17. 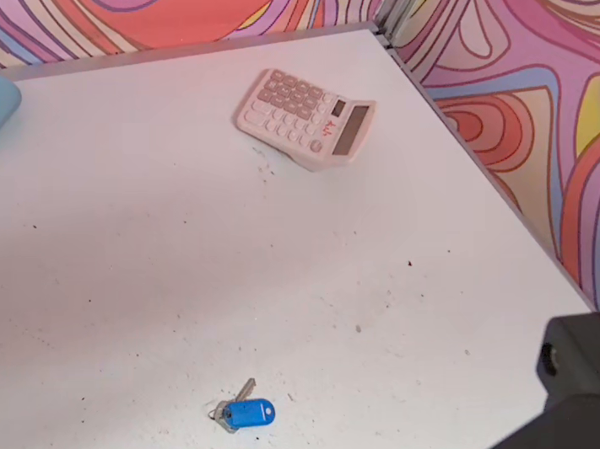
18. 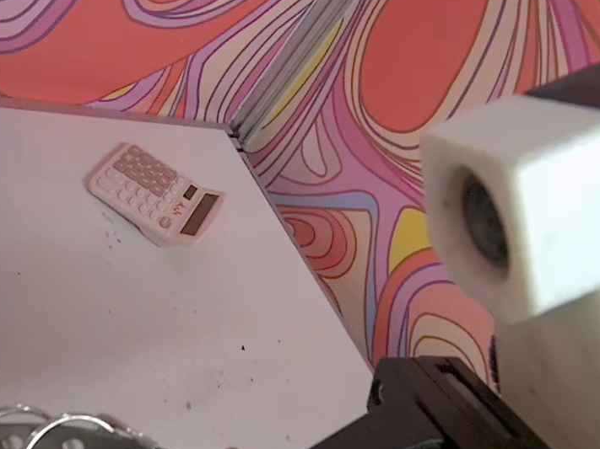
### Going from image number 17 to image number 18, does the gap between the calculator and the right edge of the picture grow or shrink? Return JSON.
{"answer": "grow"}

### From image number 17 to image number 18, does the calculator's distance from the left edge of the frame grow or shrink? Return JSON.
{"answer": "shrink"}

